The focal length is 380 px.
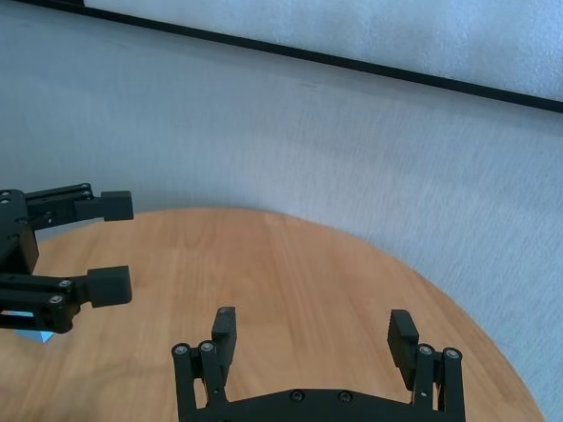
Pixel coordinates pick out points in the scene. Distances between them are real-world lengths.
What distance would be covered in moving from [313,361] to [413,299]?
0.564 feet

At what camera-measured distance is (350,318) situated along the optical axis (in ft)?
1.381

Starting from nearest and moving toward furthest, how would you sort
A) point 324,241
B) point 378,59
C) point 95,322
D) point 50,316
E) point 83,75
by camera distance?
point 50,316 → point 95,322 → point 378,59 → point 324,241 → point 83,75

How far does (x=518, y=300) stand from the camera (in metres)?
0.540

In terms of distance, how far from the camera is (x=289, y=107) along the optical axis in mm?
532

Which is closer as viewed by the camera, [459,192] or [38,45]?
[459,192]

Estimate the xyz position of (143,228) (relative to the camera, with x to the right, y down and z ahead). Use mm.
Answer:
(-192, 24, 524)

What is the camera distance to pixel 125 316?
0.382 meters

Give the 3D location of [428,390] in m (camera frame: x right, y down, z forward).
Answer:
(0.048, 0.058, 0.120)

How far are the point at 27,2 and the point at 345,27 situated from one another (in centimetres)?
48.6

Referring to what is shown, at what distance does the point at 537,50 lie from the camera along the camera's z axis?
39.1 centimetres

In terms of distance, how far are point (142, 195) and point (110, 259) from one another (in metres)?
0.257

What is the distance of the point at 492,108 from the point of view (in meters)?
0.447

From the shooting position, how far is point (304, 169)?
0.566 meters

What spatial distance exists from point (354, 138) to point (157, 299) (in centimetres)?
32.7

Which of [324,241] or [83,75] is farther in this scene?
[83,75]

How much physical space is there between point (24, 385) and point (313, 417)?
0.308 meters

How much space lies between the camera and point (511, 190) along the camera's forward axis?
1.576 ft

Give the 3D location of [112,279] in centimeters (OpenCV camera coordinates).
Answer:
(-7.9, 3.2, 17.6)

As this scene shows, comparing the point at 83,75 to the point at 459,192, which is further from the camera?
the point at 83,75

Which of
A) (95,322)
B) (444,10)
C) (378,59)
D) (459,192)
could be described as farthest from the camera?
(459,192)

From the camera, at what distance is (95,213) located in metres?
0.238

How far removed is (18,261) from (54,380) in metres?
0.183
